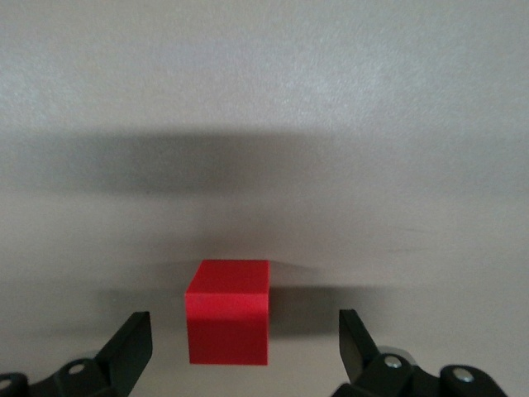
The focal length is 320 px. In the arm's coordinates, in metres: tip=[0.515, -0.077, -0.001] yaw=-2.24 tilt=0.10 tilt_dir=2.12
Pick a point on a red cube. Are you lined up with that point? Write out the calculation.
Red cube: at (226, 294)
Going straight down, the gripper lands at: (245, 316)
Offset right in the image ~ -0.004 m
Offset up in the image ~ 0.028 m
Image right, in the arm's axes = (cos(yaw), sin(yaw)) = (cos(-2.24), sin(-2.24)) = (-0.620, -0.784)
Image up, in the arm's axes = (-sin(yaw), cos(yaw)) = (0.784, -0.620)
Move = offset right * image right + offset up * image up = -0.004 * (-0.620, -0.784) + 0.028 * (0.784, -0.620) = (0.024, -0.014) m
Target = tip + move = (0.515, -0.077) + (0.024, -0.014) = (0.539, -0.091) m
Length of the move = sqrt(0.024**2 + (-0.014)**2) = 0.028 m
Lined up (within 0.02 m)? 0.028 >= 0.02, so no
